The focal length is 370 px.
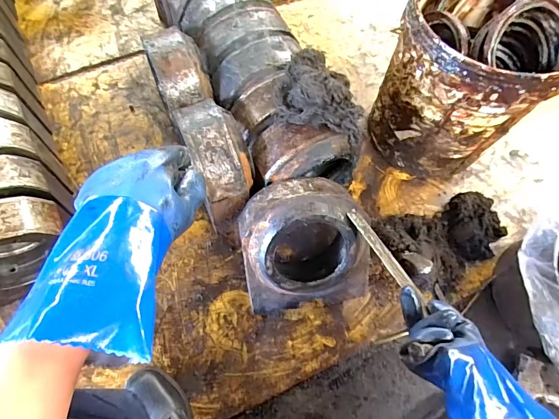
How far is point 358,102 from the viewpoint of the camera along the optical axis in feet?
3.33

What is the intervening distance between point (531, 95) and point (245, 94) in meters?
0.48

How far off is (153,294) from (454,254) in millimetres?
751

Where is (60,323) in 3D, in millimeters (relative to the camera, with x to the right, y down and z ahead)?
(-147, 76, 235)

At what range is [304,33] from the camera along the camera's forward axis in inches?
43.32

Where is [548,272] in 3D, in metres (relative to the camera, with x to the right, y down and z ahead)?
(0.456, 0.108, 0.682)

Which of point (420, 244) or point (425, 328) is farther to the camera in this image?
point (420, 244)

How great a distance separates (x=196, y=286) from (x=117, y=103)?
21.96 inches

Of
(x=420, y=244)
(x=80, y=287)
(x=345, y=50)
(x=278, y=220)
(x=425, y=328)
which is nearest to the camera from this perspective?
(x=80, y=287)

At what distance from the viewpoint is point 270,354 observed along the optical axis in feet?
2.43

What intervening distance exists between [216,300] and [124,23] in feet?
2.90

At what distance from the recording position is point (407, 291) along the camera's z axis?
52.6cm

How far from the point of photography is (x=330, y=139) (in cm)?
67.3

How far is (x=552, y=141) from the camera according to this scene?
108.1 centimetres

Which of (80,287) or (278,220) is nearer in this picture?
(80,287)

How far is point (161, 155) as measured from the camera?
0.33m

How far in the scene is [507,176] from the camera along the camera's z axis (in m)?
0.95

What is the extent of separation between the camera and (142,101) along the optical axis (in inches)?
38.48

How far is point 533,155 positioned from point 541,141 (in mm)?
53

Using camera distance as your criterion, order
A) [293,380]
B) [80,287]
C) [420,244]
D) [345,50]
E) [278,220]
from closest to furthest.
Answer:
[80,287] → [278,220] → [293,380] → [420,244] → [345,50]

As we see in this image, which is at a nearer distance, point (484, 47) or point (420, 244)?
point (484, 47)

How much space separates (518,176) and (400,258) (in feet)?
1.31

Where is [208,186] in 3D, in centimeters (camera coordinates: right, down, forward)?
(-12.9, -4.2, 65.8)
